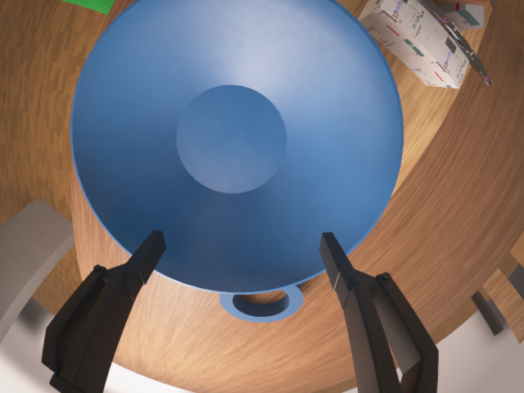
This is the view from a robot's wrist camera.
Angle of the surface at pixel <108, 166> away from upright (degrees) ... 47 degrees
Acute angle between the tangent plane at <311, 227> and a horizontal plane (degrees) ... 40 degrees
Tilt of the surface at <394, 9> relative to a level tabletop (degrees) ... 0 degrees
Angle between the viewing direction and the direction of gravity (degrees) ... 27 degrees
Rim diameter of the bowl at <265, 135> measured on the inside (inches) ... 10 inches
